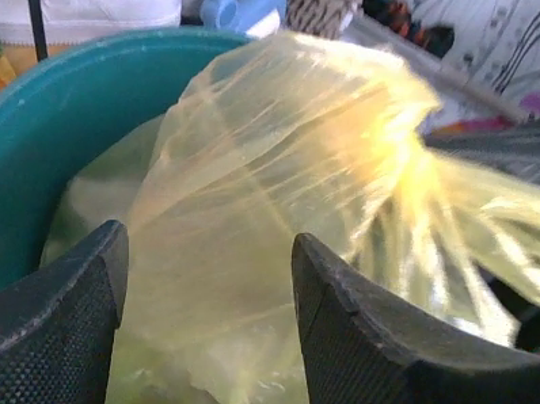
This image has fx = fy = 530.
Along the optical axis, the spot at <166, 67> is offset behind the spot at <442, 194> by 146 millimeters.
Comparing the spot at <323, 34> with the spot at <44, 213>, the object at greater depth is the spot at <323, 34>.
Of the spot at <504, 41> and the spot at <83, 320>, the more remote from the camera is the spot at <504, 41>.
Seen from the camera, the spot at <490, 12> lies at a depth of 749 millimeters.
